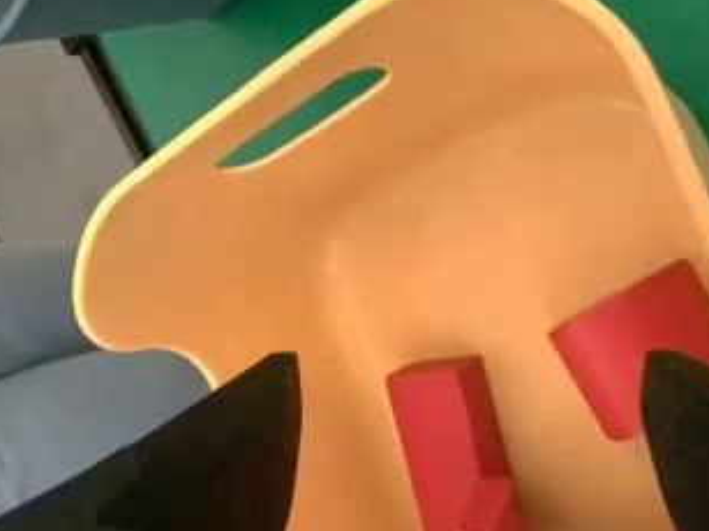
In terms of depth, which comes first from the camera: the spot at pixel (541, 123) or the spot at pixel (687, 345)? Answer: the spot at pixel (687, 345)
I'd like the distance from the camera to the spot at pixel (294, 453). Measure in millimetres. Answer: Somewhere near 100 mm.
What distance separates the spot at pixel (426, 409) from the camera? Measure in millimetres. Answer: That's 208 mm.
Does the spot at pixel (631, 428) or the spot at pixel (188, 511) sit farther from the camera? Answer: The spot at pixel (631, 428) is further.
What's the distance from my viewpoint to the spot at pixel (112, 324)? Measure in millimetres. Answer: Somewhere near 177 mm.
